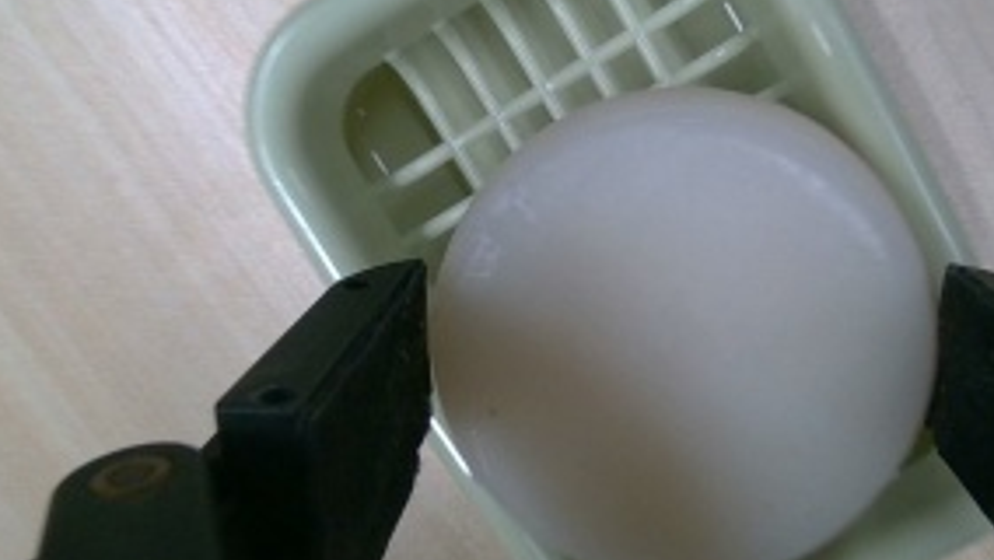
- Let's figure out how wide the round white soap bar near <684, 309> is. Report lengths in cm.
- 5.1 cm or so.
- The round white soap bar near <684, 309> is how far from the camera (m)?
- Its depth is about 0.075 m.
